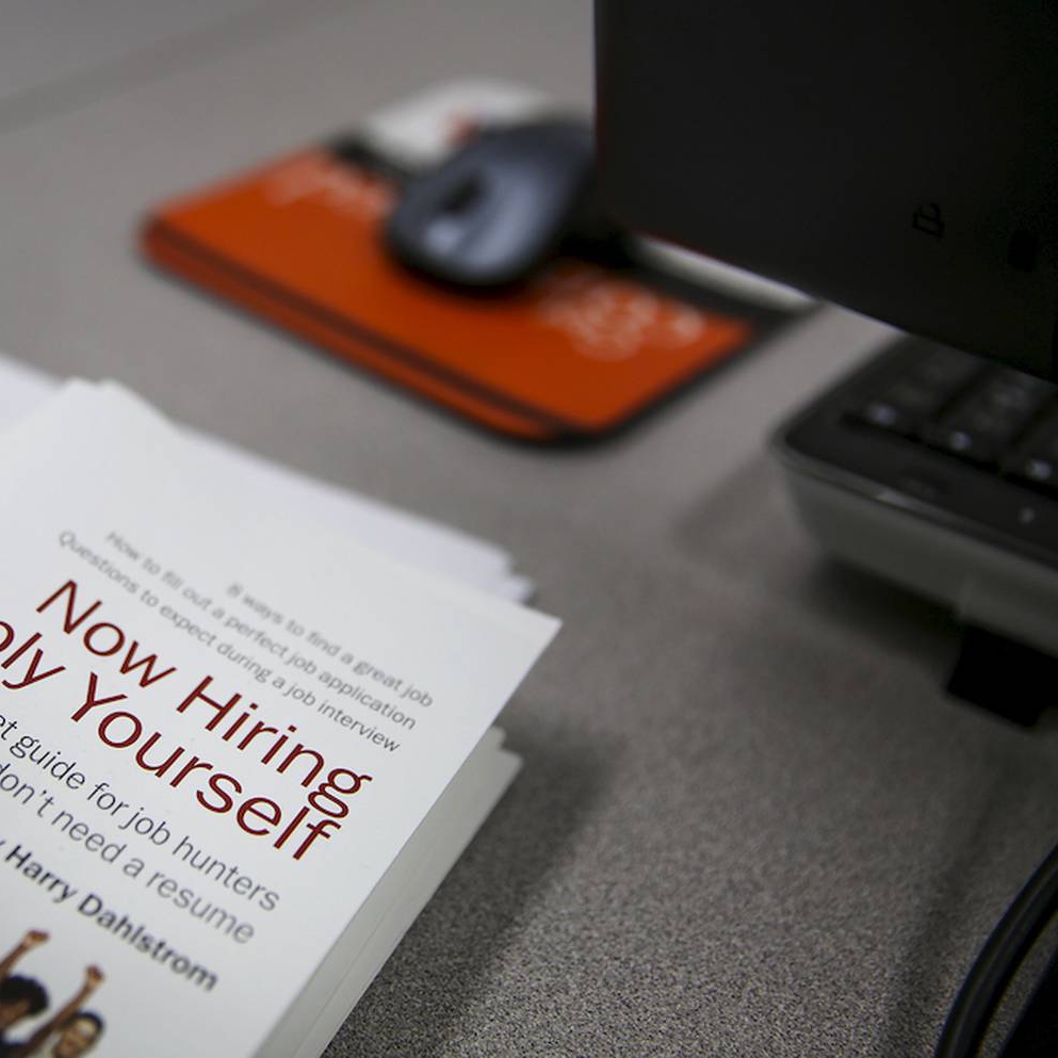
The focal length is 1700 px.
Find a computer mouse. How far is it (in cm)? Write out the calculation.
Pixel: (499, 206)
Edges: (395, 257), (593, 160)
Size in pixels = √((593 − 395)² + (257 − 160)²) = 220 px
True size ≈ 8.5 cm
Depth = focal length × true size ÷ size in pixels = 1700 × 8.5 ÷ 220 = 65.7 cm
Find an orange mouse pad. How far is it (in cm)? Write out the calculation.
Pixel: (433, 328)
Edges: (151, 213), (713, 365)
Size in pixels = √((713 − 151)² + (365 − 213)²) = 582 px
True size ≈ 21.9 cm
Depth = focal length × true size ÷ size in pixels = 1700 × 21.9 ÷ 582 = 64.0 cm
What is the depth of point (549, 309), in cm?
64.6
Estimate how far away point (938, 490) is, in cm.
48.2
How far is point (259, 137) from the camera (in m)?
0.75
